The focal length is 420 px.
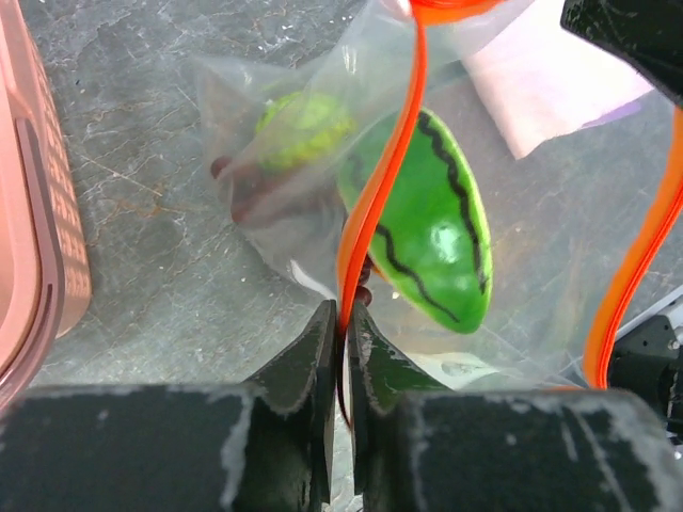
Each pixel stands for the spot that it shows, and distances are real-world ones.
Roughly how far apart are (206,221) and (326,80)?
0.520ft

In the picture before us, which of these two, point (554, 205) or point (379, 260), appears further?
point (554, 205)

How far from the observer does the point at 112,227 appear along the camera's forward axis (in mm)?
313

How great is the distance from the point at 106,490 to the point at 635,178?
605 mm

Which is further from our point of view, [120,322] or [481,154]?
[481,154]

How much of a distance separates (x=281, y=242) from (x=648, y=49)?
0.879 feet

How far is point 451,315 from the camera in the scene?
21.0 centimetres

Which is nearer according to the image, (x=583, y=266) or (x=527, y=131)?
(x=527, y=131)

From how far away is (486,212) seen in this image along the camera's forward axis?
0.423 meters

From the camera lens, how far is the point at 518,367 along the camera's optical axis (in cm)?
41.6

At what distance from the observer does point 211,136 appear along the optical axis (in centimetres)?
34.3

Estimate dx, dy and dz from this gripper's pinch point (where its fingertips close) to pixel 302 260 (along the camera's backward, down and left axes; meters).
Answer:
(-0.196, -0.015, 0.035)

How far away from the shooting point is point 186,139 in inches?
13.25

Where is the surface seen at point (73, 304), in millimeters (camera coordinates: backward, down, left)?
(-235, 28, 157)

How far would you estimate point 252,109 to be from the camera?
1.170 feet

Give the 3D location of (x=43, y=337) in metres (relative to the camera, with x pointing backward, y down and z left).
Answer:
(-0.150, 0.030, 0.111)

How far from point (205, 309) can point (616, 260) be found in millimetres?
447

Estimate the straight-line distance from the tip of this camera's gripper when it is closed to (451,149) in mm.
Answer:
110

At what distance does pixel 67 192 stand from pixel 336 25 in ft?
0.905

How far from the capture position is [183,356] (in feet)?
1.046

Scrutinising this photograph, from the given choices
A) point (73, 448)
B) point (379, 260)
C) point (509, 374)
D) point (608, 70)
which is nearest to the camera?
point (73, 448)

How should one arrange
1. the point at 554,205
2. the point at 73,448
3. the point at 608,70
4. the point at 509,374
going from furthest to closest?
the point at 608,70
the point at 554,205
the point at 509,374
the point at 73,448

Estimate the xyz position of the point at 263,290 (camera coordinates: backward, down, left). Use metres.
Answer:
(-0.343, 0.029, 0.070)

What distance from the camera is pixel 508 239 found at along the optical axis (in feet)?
1.406

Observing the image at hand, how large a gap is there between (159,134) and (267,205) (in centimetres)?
10.2

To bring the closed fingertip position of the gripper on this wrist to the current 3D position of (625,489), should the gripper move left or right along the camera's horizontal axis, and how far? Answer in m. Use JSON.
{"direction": "right", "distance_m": 0.022}

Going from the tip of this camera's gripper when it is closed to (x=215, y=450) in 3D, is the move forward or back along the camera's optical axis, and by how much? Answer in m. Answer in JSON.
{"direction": "back", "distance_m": 0.115}
